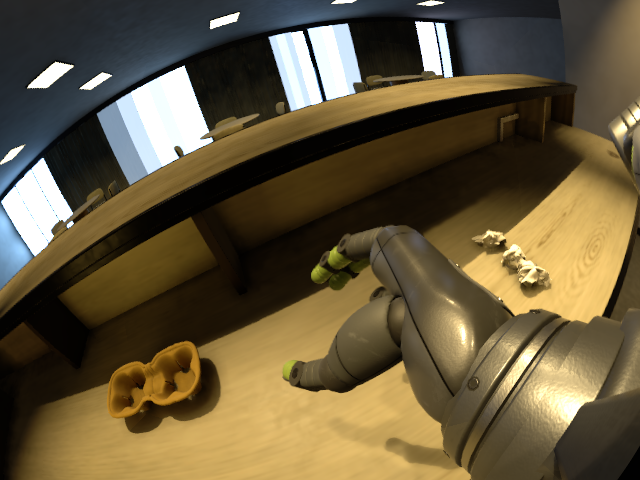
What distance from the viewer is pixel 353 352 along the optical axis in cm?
9.7

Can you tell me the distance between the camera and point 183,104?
593.6cm

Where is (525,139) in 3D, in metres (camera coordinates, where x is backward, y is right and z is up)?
(-0.717, 0.795, 0.389)

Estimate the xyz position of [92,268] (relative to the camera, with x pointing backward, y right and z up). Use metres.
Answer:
(-0.300, -0.369, -0.046)

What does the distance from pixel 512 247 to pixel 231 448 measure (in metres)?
0.514

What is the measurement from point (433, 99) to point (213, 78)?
25.285 feet

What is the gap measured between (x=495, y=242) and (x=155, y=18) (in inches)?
173.80

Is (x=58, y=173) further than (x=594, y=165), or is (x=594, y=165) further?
(x=58, y=173)

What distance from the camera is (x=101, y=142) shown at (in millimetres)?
5234

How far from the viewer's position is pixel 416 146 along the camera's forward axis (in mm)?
615

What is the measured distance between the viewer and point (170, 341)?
40.0 cm

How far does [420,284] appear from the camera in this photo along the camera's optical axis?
8.9 centimetres

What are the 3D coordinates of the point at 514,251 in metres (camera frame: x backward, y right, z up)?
(-0.333, 0.315, -0.019)

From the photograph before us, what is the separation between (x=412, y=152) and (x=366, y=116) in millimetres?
284

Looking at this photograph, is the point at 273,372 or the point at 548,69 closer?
the point at 273,372

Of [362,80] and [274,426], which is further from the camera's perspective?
[362,80]

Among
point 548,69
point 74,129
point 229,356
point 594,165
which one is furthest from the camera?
point 548,69

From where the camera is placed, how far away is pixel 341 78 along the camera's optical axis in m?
7.359

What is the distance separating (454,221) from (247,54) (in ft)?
26.197

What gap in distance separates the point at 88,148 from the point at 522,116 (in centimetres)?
912.5

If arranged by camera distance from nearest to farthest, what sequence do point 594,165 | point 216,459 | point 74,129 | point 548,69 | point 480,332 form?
1. point 480,332
2. point 216,459
3. point 594,165
4. point 74,129
5. point 548,69

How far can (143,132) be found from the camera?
5.779 meters

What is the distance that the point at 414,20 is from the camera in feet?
22.462
